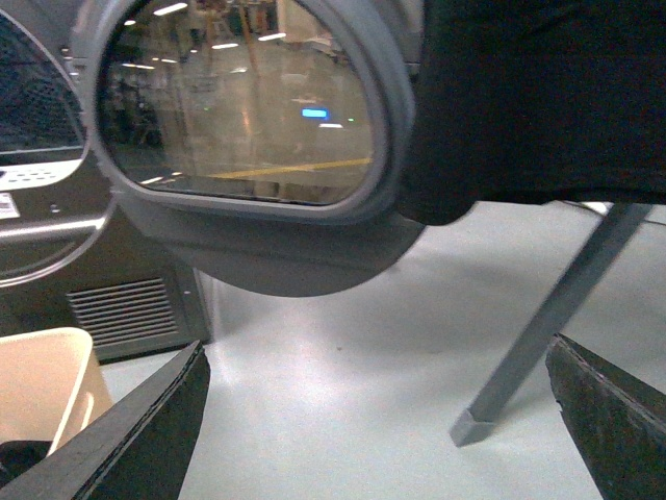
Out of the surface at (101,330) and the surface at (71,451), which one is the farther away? the surface at (101,330)
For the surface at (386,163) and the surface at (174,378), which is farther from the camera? the surface at (386,163)
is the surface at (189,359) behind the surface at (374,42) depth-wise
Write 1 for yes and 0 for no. 0
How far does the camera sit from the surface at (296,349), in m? ~0.876 m
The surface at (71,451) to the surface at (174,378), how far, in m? ~0.021 m
